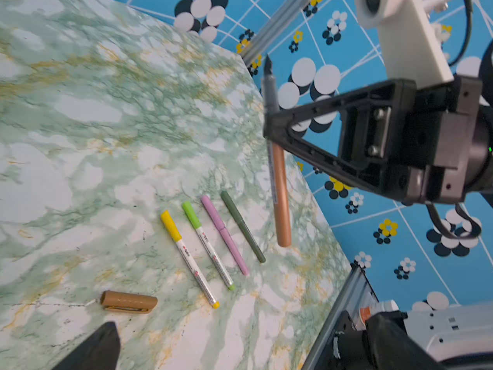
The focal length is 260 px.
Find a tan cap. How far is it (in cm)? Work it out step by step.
Position in the image: (129, 302)
Opposite edges: (100, 299), (155, 306)
Apparent span = sqrt((155 - 100)**2 + (306 - 299)**2) = 55 px
Actual span ~ 5.7 cm
Distance from the camera = focal length * actual span / apparent span = 260 * 5.7 / 55 = 26.9 cm
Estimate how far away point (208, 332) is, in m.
0.335
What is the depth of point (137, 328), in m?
0.277
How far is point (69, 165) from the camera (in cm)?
30.0
